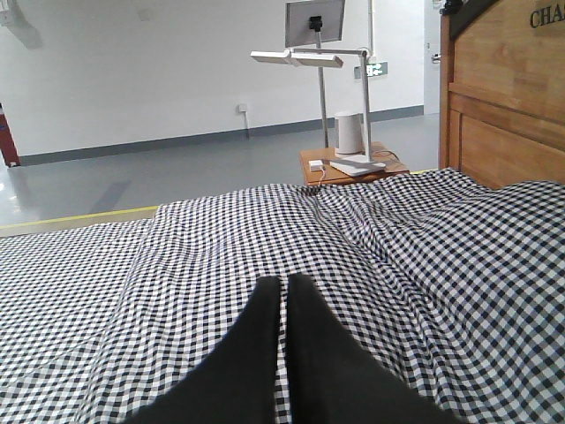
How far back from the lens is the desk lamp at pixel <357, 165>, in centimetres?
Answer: The desk lamp at pixel <357, 165> has a depth from the camera of 176.5 centimetres.
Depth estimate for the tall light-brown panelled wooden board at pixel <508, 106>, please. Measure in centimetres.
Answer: The tall light-brown panelled wooden board at pixel <508, 106> sits 111.1 centimetres from the camera.
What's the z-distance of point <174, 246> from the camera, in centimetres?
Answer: The z-distance from the camera to point <174, 246> is 115.8 centimetres.
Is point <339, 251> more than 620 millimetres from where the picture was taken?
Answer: Yep
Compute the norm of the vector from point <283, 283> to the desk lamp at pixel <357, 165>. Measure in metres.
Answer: The vector from point <283, 283> to the desk lamp at pixel <357, 165> has a length of 1.692 metres.
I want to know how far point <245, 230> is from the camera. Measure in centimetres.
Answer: Relative to the camera, point <245, 230> sits at a depth of 113.1 centimetres.
